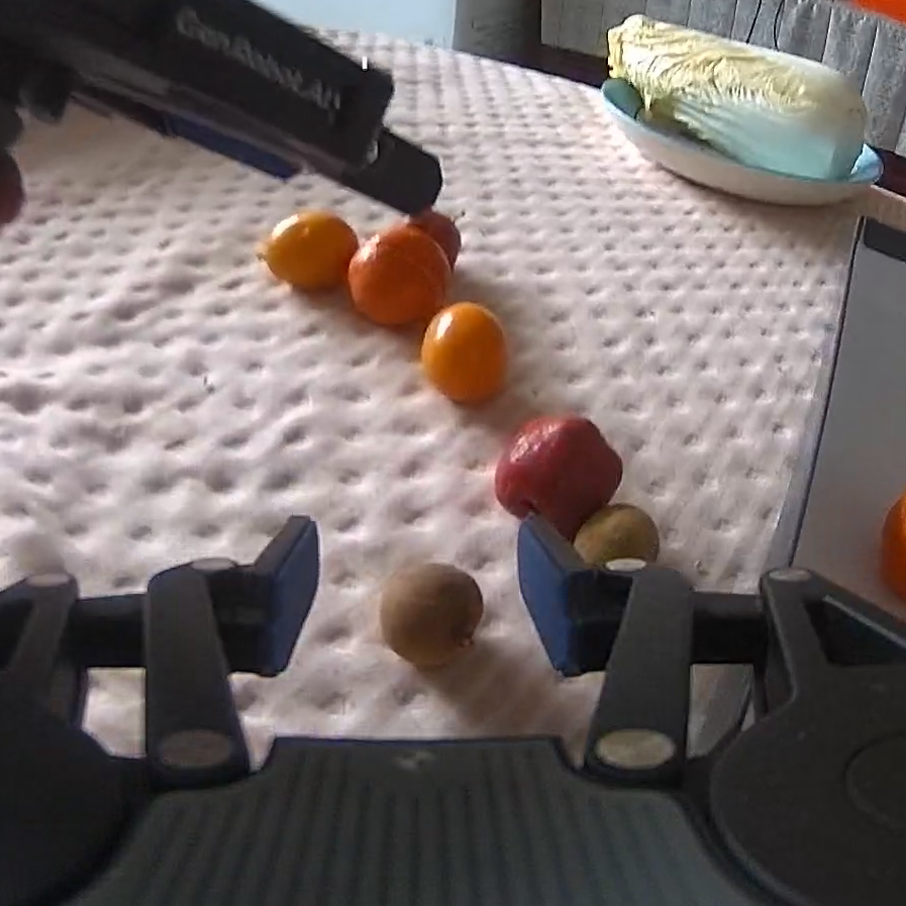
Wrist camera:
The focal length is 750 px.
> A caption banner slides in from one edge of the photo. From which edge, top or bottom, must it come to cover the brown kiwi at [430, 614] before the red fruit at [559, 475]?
bottom
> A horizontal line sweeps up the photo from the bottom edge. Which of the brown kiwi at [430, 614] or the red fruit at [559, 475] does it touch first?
the brown kiwi
